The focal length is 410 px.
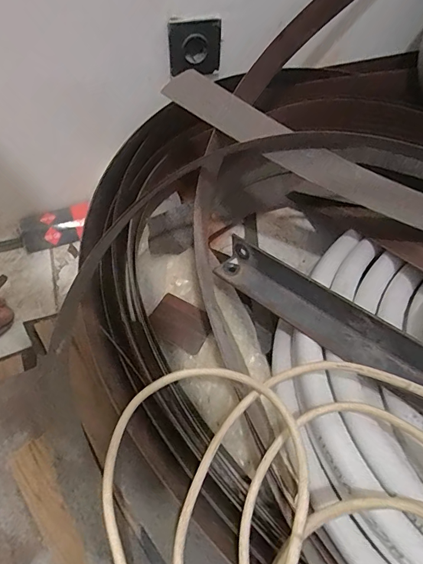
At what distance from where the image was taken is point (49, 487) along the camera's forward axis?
1.593 ft

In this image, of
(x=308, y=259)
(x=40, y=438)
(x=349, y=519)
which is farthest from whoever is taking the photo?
(x=308, y=259)

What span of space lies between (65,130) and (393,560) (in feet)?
2.596

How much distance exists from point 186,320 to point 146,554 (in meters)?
0.300

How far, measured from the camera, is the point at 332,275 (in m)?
0.706

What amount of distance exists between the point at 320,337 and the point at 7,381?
440 mm

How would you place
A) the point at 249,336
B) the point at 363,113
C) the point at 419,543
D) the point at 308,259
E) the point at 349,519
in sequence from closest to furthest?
the point at 419,543
the point at 349,519
the point at 249,336
the point at 363,113
the point at 308,259

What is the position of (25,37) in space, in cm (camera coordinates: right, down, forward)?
(-29.2, -38.3, 64.3)

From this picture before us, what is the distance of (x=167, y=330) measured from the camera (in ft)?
2.045

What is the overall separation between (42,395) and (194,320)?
0.238m

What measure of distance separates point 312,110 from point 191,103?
295mm

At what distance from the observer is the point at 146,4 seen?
63.7cm

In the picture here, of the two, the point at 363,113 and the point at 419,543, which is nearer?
the point at 419,543

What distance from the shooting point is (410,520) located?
0.412m

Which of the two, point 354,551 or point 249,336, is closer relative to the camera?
point 354,551

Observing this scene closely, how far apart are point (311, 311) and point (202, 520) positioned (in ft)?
0.973

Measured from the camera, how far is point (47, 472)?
1.641 feet

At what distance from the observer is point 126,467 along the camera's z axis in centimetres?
49.5

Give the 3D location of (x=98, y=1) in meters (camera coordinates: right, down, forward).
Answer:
(-0.172, -0.425, 0.623)

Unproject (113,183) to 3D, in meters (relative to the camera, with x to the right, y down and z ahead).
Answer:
(-0.143, -0.143, 0.596)

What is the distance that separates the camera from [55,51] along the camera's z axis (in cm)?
66.4

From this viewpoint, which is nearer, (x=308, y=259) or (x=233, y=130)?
(x=233, y=130)

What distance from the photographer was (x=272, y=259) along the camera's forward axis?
59.6 cm
